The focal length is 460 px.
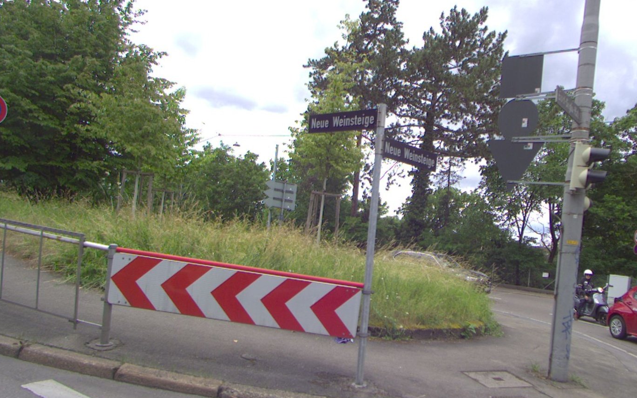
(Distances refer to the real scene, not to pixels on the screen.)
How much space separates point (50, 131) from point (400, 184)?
18613 millimetres

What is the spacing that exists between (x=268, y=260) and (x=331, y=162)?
4.04 m

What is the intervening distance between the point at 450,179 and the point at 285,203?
20508 mm

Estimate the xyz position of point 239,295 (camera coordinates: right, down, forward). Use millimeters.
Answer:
(-771, 915, 4570)

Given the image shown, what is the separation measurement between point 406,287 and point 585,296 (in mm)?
9948

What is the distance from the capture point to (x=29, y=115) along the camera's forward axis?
59.1ft

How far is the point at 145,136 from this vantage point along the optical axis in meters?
13.9

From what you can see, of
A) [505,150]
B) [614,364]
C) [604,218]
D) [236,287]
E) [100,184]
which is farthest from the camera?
[604,218]

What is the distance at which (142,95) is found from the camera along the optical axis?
13871mm

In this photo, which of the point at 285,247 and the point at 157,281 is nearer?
the point at 157,281

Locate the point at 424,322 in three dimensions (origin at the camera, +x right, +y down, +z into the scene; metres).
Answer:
(1.76, 1.97, 7.33)

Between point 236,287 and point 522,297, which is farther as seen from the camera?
point 522,297

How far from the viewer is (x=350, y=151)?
449 inches

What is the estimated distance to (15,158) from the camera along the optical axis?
19.0 metres

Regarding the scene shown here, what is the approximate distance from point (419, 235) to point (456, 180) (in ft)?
31.4

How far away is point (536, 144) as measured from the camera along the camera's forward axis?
6396 mm

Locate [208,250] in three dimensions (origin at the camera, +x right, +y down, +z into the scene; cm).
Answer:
(-179, 83, 777)

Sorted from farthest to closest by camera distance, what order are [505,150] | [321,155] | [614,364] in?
[321,155]
[614,364]
[505,150]

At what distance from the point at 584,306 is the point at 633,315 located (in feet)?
11.8

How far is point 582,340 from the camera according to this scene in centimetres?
1003

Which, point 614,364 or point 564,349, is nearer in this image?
point 564,349

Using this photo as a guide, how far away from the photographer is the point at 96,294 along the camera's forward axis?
6.98m

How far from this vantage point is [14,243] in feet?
31.2
